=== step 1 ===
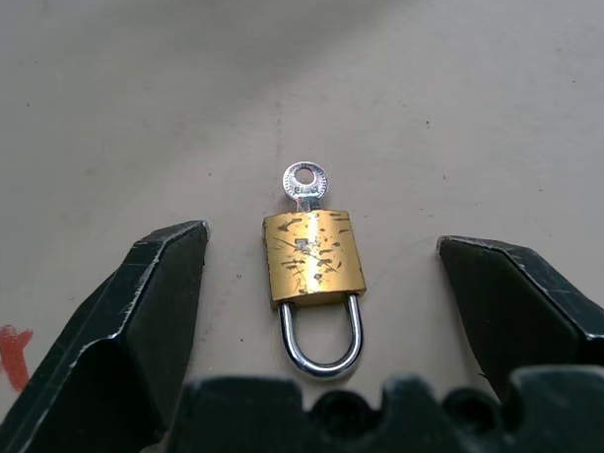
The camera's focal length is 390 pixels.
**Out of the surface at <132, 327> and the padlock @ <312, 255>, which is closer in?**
surface at <132, 327>

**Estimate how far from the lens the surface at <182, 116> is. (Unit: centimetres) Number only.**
12.6

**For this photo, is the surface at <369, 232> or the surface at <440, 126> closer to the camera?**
surface at <369, 232>

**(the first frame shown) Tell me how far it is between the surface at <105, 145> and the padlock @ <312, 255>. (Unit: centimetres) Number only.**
7.4

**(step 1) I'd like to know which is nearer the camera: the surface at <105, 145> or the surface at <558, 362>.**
surface at <558, 362>

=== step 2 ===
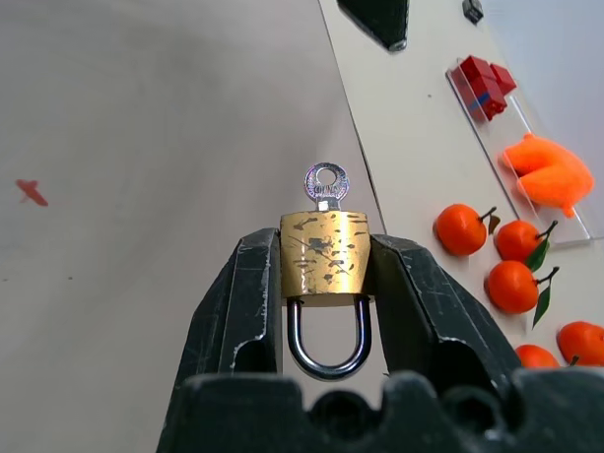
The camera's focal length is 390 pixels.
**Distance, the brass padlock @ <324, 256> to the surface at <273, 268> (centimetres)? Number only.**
1.7

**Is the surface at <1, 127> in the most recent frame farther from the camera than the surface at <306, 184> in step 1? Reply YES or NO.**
YES

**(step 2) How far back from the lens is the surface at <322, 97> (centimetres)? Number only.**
32.2

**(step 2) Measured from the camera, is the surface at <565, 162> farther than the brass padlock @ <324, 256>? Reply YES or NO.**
YES

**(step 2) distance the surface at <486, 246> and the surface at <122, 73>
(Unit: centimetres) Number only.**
31.4

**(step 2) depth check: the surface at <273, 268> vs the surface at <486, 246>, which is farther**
surface at <486, 246>

